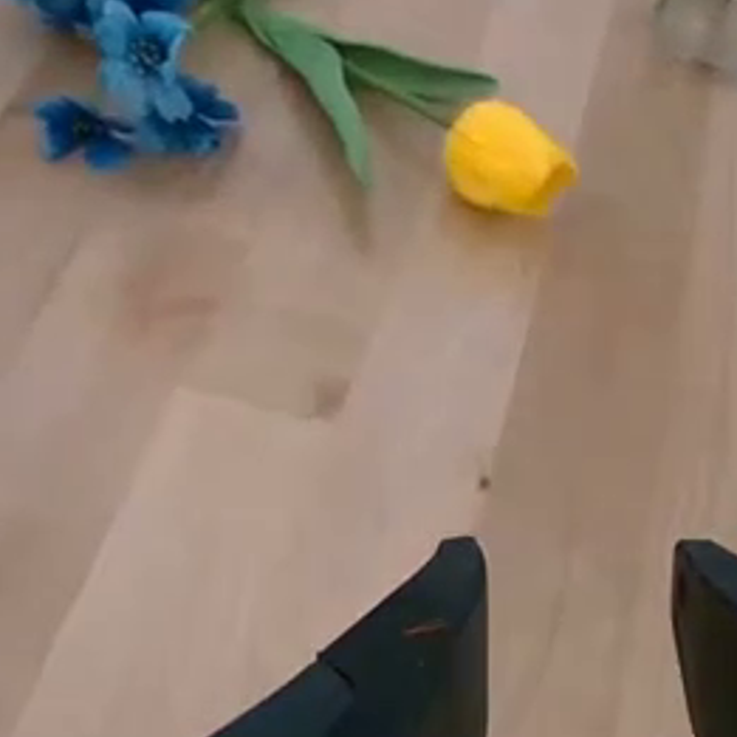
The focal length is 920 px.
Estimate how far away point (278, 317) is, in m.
0.283
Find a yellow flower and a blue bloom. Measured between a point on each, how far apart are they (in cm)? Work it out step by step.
Yellow flower: at (512, 170), depth ≈ 29.0 cm
Blue bloom: at (136, 38), depth ≈ 27.4 cm
Gap in the image plane ≈ 11.9 cm
Depth gap = 29.0 - 27.4 = 1.6 cm
Straight-line distance = sqrt(gap in the image plane^2 + depth gap^2) = sqrt(11.9^2 + 1.6^2) = 12.0 cm
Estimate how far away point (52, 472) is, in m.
0.248
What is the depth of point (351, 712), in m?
0.066
